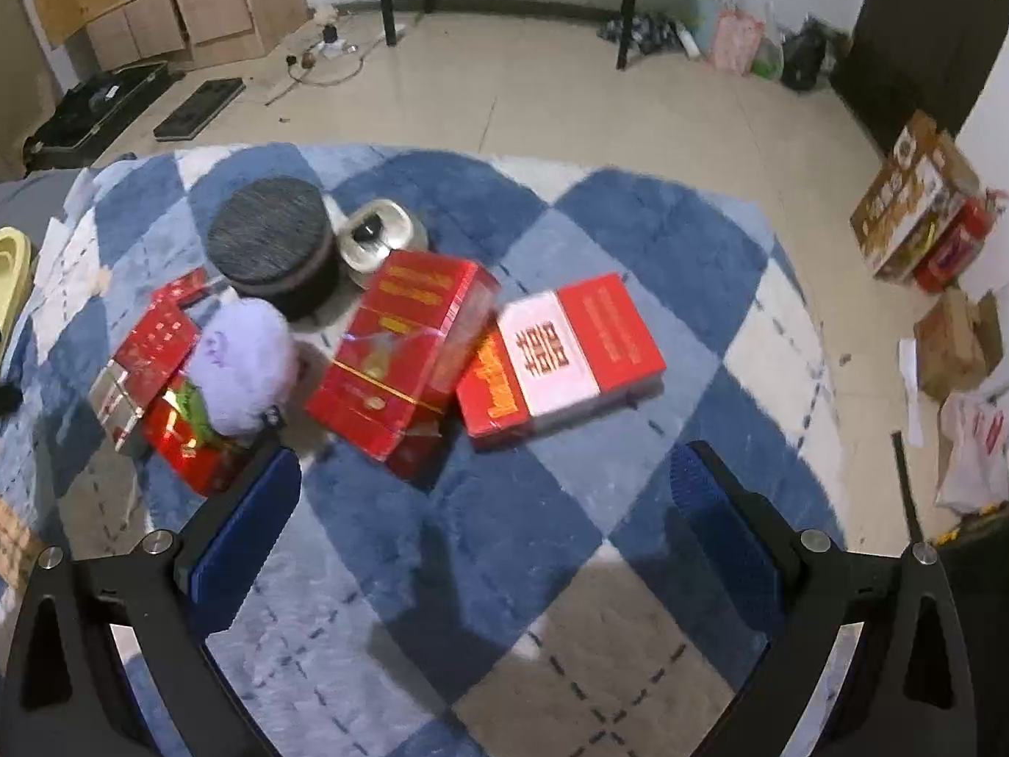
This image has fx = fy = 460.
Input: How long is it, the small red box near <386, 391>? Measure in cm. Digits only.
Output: 9.0
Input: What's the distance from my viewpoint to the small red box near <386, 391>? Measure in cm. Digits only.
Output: 18.5
